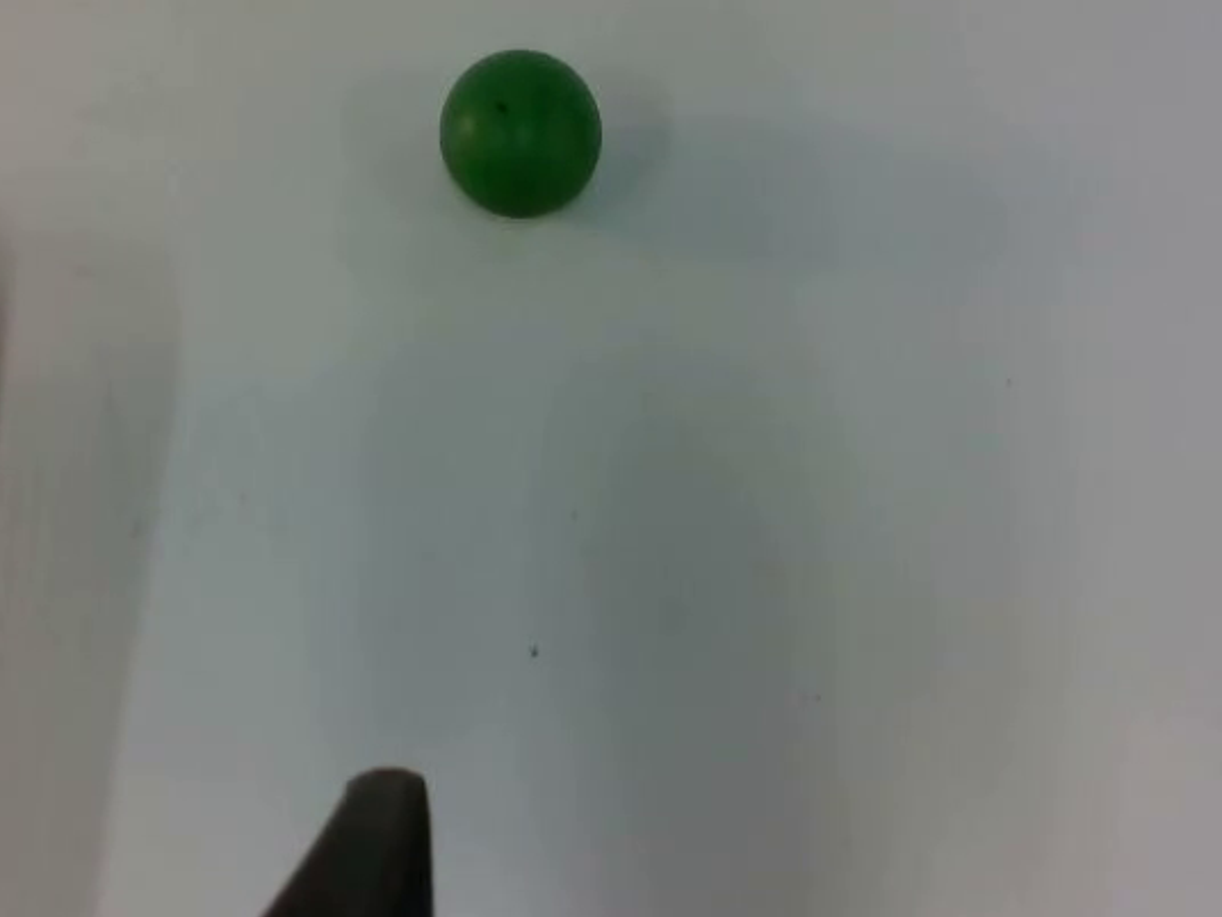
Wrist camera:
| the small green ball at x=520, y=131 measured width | 4.3 cm. |
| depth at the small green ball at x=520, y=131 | 36.5 cm. |
